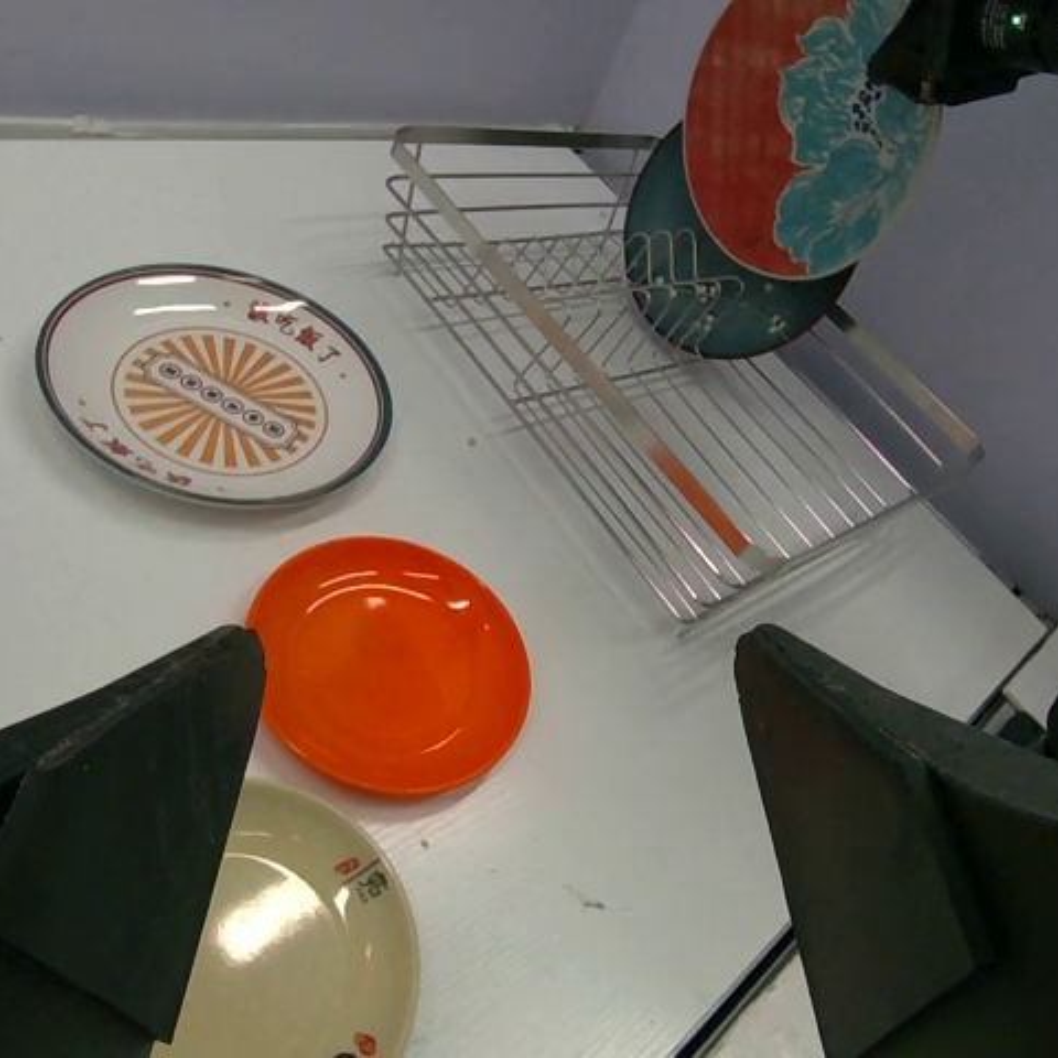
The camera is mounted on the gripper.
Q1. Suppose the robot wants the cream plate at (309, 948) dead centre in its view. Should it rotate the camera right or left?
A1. left

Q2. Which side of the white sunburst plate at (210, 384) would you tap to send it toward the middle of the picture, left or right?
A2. left

